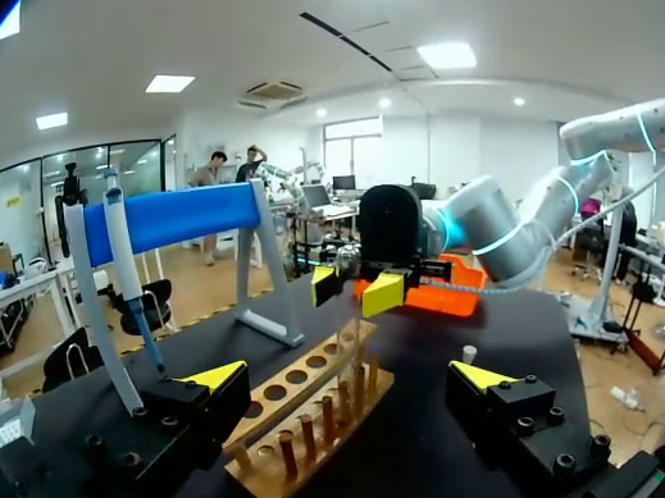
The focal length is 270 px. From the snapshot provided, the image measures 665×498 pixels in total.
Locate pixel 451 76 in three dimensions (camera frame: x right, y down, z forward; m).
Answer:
(1.630, -2.493, 3.021)

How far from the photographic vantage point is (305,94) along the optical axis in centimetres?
416.7

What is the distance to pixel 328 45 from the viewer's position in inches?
95.61

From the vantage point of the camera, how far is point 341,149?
6046 mm

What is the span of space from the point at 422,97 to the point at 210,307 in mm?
4392

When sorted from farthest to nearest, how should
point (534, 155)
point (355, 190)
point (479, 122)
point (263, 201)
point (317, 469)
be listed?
point (355, 190) → point (479, 122) → point (534, 155) → point (263, 201) → point (317, 469)

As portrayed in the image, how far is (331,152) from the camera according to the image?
6238 mm

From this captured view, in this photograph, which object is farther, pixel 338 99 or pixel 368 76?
pixel 338 99

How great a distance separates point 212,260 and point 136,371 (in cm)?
357.4

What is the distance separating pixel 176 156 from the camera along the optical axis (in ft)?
14.01

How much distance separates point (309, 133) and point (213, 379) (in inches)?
266.50

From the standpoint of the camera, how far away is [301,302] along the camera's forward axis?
0.60 m

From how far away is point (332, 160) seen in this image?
6253 millimetres

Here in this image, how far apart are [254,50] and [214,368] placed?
127.25 inches

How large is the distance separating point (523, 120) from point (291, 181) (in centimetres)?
434.9

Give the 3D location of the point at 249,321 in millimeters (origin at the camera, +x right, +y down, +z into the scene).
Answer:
(-163, 140, 500)

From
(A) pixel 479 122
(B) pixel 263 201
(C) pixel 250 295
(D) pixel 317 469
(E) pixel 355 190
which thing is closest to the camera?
(D) pixel 317 469

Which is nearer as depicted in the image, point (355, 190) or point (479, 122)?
point (479, 122)

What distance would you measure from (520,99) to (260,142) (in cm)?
486.5

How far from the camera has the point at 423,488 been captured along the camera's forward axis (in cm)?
17.3

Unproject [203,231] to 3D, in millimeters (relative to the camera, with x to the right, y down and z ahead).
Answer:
(-171, -26, 331)

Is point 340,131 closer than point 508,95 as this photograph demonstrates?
No

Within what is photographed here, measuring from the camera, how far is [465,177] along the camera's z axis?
462.6 cm
